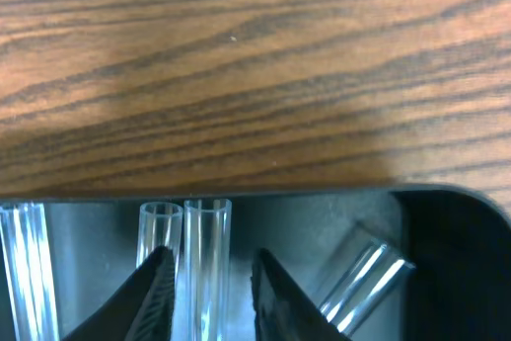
**hmm, the black tray at (x=450, y=233)... left of my hand or right?
a: right
b: left**
a: right

**Determine the axial distance between the fingertips and the black tray at (x=450, y=233).**
0.4in

